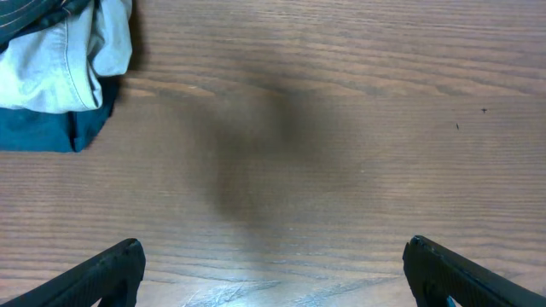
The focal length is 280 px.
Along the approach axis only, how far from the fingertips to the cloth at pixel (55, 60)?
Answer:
0.162 meters along the approach axis.
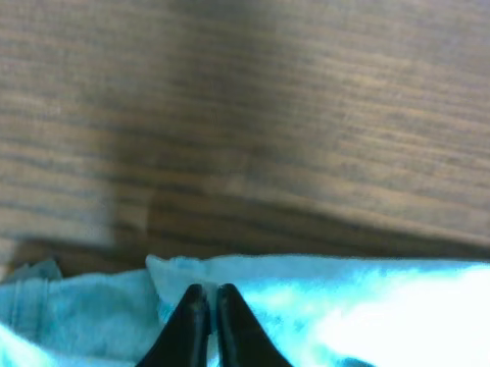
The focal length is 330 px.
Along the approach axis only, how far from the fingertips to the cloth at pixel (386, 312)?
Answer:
0.038 meters along the approach axis.
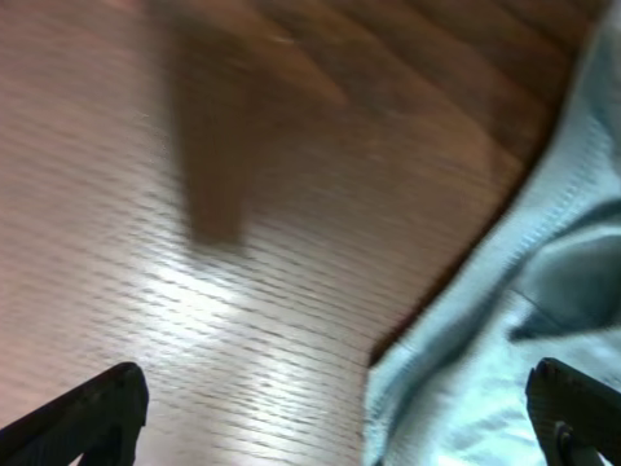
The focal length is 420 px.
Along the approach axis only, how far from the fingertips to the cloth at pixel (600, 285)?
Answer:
0.051 meters along the approach axis.
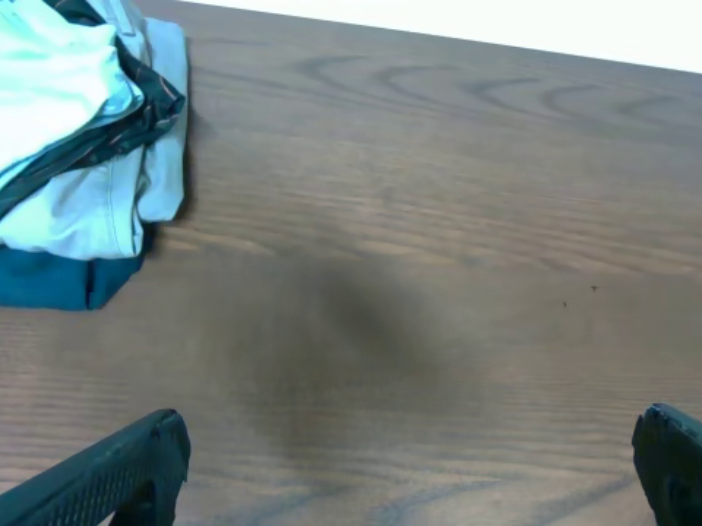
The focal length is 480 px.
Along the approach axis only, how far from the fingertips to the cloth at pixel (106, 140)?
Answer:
0.274 meters along the approach axis.
